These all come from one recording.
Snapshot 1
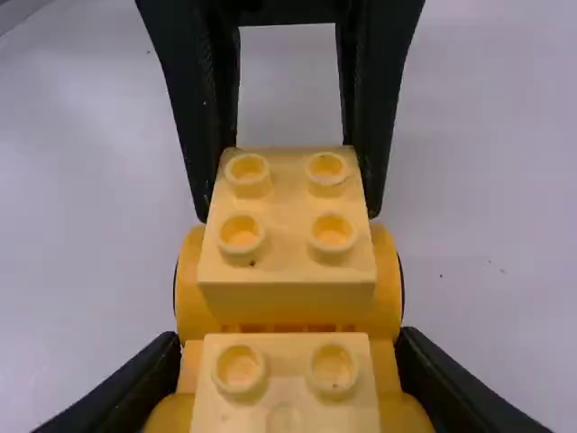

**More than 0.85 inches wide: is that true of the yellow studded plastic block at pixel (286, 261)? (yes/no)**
Yes.

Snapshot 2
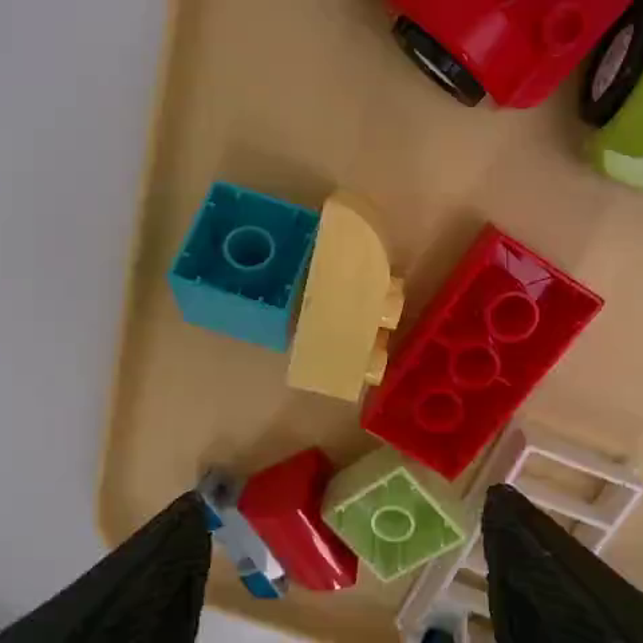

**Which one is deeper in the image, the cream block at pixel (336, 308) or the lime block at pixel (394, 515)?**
The lime block.

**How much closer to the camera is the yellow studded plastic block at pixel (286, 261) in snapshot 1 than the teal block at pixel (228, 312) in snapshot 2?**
2.8 inches.

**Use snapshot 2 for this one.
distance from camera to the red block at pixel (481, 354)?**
5.6 inches.

